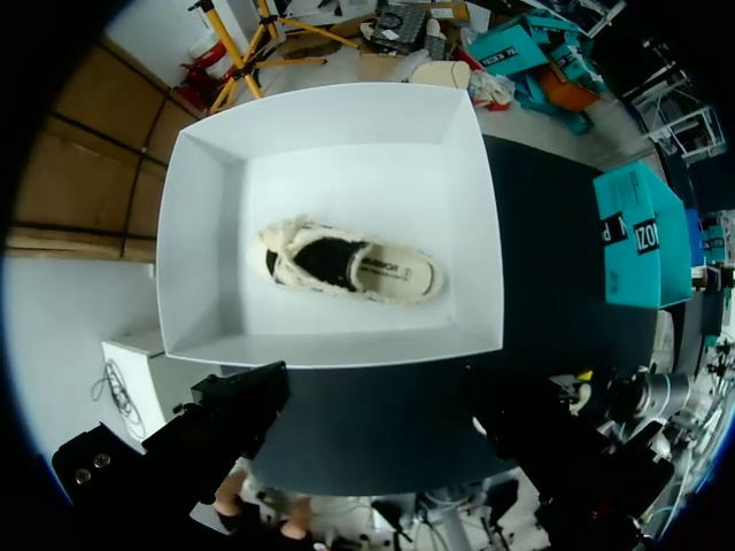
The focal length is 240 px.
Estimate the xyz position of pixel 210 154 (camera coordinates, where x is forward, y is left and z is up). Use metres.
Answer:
(0.284, 0.263, 0.205)

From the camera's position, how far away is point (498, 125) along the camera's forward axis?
3.645 feet

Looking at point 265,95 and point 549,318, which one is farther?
point 265,95

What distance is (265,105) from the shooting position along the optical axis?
0.215 m

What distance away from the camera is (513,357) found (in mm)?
349

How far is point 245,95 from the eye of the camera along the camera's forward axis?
3.370 feet

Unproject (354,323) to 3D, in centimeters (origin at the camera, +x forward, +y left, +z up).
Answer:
(34.4, 2.9, -5.9)

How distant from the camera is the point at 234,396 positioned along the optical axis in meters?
0.060

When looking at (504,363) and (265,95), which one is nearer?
(504,363)

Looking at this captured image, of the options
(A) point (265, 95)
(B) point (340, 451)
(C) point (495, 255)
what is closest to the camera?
(C) point (495, 255)

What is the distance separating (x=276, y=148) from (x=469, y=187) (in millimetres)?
293

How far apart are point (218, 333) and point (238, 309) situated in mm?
53

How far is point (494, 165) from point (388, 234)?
0.226 metres

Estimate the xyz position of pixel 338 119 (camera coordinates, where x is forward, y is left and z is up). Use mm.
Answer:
(272, 49, 219)

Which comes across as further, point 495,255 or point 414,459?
point 414,459

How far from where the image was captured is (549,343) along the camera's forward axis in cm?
35.0

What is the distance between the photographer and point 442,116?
10.37 inches

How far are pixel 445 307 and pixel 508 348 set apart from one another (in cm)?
13.9

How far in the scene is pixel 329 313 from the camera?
1.128 feet

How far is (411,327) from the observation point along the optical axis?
1.135ft

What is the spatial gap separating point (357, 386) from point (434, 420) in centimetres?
14.5

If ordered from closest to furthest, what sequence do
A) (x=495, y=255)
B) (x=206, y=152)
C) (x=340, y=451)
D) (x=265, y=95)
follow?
1. (x=495, y=255)
2. (x=206, y=152)
3. (x=340, y=451)
4. (x=265, y=95)

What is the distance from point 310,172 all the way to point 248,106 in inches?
5.90
